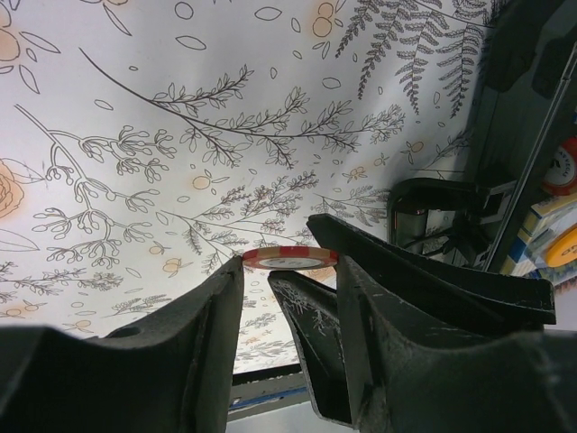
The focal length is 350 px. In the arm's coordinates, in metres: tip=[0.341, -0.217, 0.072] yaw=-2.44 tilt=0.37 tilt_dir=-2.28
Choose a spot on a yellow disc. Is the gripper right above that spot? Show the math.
Yellow disc: at (562, 253)
Where the gripper would land: (288, 264)
Offset right in the image ≈ 0.188 m
Offset up in the image ≈ -0.064 m (measured in the arm's xy plane; from this camera angle, the point appears above the landing spot)
Image right, in the arm's axes = (cos(yaw), sin(yaw)) = (cos(-2.44), sin(-2.44)) = (-0.764, -0.645)
Image up, in the arm's axes = (-sin(yaw), cos(yaw)) = (0.645, -0.764)
Move = offset right × image right + offset up × image up = 0.188 × (-0.764, -0.645) + (-0.064) × (0.645, -0.764) = (-0.185, -0.072) m
Goal = tip + move = (0.341, -0.217) + (-0.185, -0.072) = (0.156, -0.289) m
Distance to move = √((-0.185)² + (-0.072)²) = 0.199 m
Lined up (within 0.02 m)? 0.199 ≥ 0.02, so no
